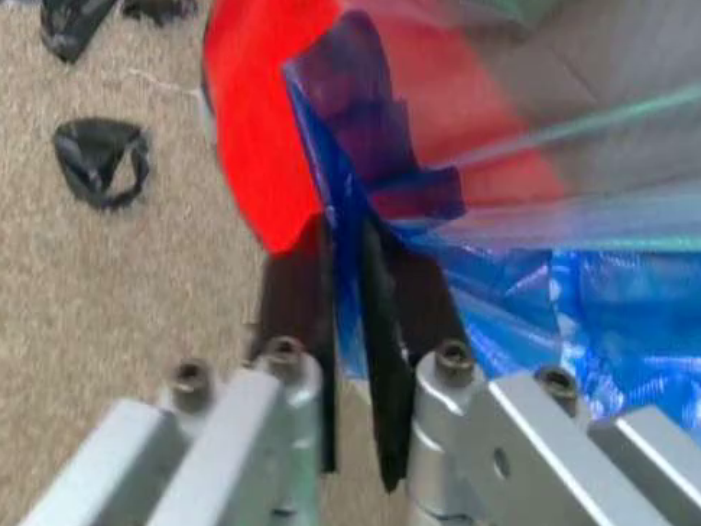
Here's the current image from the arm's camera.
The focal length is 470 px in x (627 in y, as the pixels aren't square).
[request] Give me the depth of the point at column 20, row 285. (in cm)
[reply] 30.9 cm.
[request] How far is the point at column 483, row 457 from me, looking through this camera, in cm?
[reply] 8.3 cm.
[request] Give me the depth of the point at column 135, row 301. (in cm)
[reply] 34.1 cm.
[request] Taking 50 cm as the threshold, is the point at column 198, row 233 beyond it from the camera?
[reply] No.
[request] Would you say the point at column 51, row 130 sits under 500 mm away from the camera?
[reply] Yes.
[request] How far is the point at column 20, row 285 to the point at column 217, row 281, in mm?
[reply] 140 mm.
